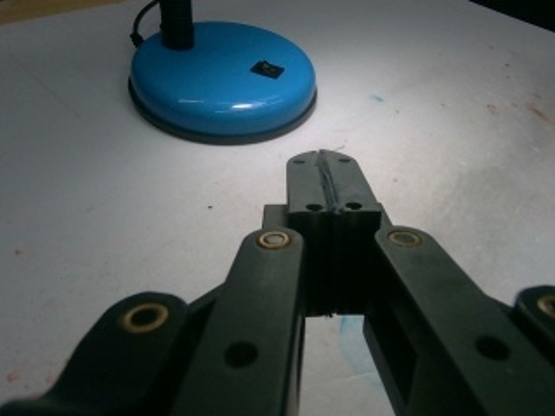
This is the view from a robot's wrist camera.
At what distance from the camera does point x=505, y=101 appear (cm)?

approx. 33.2 cm

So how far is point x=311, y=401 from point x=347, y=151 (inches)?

approx. 6.5 in

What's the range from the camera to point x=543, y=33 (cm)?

approx. 45.7 cm

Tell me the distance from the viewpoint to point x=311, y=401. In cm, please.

approx. 15.6 cm

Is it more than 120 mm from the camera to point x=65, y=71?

yes

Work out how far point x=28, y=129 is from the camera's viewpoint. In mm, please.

approx. 251 mm

